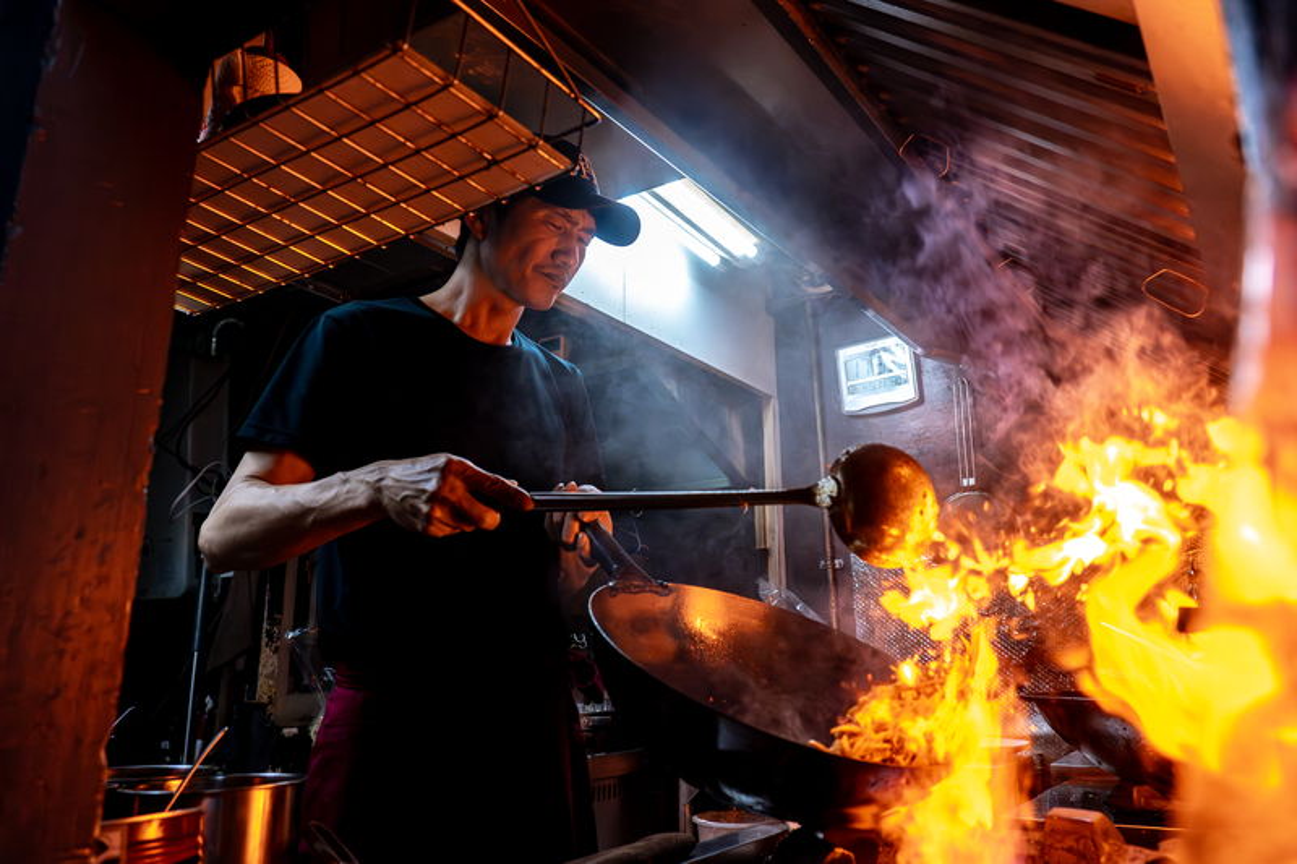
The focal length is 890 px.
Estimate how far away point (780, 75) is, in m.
0.775
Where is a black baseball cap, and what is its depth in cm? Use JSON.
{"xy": [589, 198], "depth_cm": 100.3}
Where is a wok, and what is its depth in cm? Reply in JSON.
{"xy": [741, 692], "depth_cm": 91.3}
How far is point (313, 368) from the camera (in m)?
0.878
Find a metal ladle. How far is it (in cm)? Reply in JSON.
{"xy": [848, 493], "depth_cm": 78.0}
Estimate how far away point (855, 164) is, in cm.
89.8
